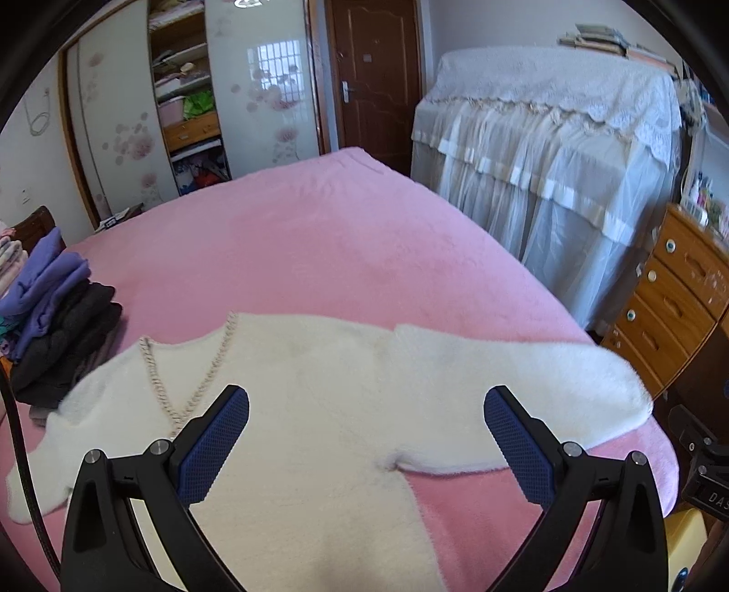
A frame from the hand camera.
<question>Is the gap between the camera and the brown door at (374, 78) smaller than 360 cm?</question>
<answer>yep</answer>
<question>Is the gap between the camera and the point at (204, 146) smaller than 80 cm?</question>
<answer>nope</answer>
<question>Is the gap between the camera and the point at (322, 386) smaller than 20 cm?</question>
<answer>nope</answer>
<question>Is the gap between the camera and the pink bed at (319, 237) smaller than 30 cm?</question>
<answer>nope</answer>
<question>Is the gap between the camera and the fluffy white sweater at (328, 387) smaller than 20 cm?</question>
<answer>nope</answer>
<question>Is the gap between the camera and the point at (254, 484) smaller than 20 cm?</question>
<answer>nope</answer>
